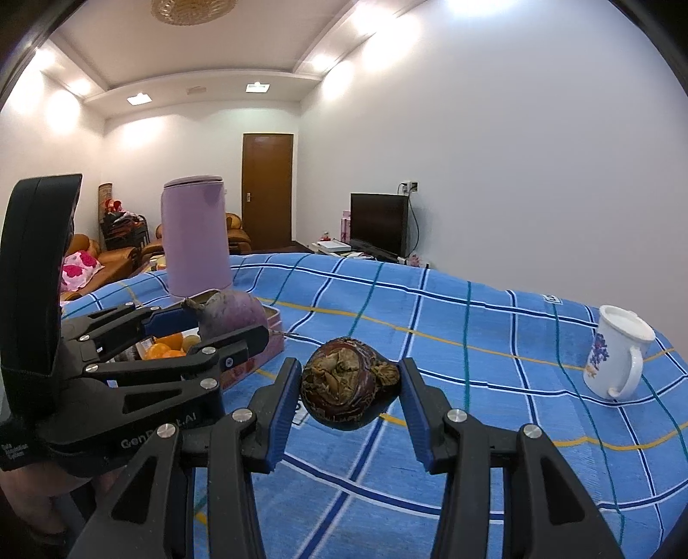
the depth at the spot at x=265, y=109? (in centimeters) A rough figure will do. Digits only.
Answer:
357
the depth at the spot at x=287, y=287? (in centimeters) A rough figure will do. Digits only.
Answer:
46
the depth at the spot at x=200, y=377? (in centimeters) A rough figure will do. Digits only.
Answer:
10
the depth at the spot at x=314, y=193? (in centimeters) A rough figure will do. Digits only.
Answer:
349
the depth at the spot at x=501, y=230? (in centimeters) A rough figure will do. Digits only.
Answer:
123
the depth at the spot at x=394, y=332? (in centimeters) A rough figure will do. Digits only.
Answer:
35
